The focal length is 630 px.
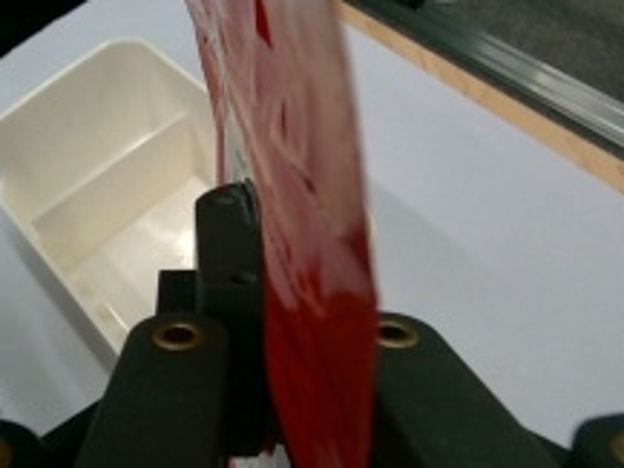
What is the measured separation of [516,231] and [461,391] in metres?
0.37

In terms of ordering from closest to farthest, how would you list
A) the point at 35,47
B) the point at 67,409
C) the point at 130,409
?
the point at 130,409 → the point at 67,409 → the point at 35,47

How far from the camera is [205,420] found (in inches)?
2.35

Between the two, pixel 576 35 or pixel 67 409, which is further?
pixel 576 35

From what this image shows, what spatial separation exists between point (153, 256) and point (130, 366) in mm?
365

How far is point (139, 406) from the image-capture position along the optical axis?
0.06m

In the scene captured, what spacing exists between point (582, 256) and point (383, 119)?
163 mm

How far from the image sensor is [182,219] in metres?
0.44

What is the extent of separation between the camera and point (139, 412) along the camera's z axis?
0.06 metres

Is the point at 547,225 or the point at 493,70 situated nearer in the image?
the point at 547,225

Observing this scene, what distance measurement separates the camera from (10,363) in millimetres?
387

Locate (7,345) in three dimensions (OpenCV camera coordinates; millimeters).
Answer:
(-204, 76, 394)

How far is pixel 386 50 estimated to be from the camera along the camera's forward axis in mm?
515

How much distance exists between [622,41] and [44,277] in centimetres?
136.8

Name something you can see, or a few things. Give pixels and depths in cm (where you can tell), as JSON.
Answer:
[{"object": "sachet", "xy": [294, 162]}, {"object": "tray", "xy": [99, 196], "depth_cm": 39.4}]

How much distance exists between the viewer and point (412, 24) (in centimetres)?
148.4

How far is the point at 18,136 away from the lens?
38.9 centimetres

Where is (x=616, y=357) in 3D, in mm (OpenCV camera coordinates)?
(164, 67, 374)
